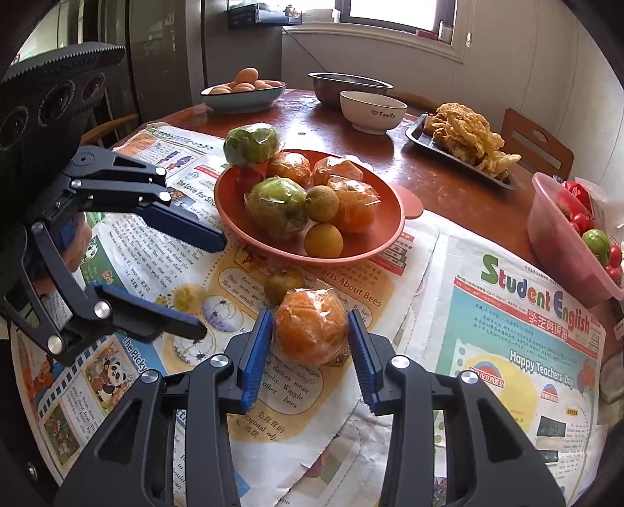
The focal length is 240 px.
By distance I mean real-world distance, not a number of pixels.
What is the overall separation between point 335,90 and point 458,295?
43.2cm

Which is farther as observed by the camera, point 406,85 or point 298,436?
point 406,85

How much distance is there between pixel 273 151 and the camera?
181 mm

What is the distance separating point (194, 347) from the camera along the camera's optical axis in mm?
121

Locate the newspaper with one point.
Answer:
[519,351]

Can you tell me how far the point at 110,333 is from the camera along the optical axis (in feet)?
0.240

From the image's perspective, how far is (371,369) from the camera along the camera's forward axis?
3.01 inches

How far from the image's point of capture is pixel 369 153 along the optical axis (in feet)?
0.973

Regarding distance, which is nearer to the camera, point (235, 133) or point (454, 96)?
point (235, 133)

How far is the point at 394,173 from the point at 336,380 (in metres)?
0.242

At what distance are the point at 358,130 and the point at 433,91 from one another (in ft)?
2.991

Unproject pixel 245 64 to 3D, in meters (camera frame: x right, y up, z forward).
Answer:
(-0.284, 0.857, 0.781)

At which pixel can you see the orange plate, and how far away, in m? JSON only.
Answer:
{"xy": [390, 238], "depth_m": 0.149}

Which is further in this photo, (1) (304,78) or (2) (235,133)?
(1) (304,78)

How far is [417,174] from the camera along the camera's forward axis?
0.270 m

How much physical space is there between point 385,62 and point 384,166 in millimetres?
1031

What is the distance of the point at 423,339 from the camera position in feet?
0.428

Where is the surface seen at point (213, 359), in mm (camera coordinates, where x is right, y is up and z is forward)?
(-35, -38, 77)

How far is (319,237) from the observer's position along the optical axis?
0.492 ft

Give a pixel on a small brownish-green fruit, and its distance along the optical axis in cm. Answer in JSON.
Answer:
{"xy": [284, 286], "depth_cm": 13.0}
